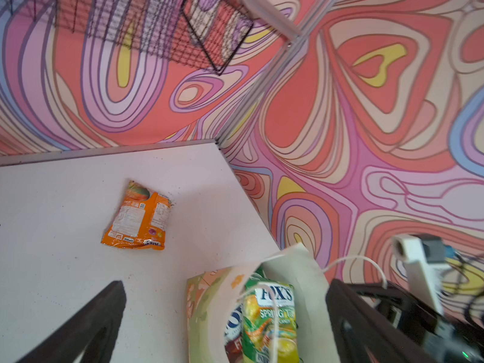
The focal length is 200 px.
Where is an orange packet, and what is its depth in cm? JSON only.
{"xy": [137, 228], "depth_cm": 46.8}
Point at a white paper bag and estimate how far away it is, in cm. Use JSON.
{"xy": [213, 289], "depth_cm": 33.6}
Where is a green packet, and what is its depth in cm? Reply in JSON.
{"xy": [256, 334], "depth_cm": 30.2}
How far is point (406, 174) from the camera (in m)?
0.519
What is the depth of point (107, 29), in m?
0.369
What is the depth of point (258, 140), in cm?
79.8
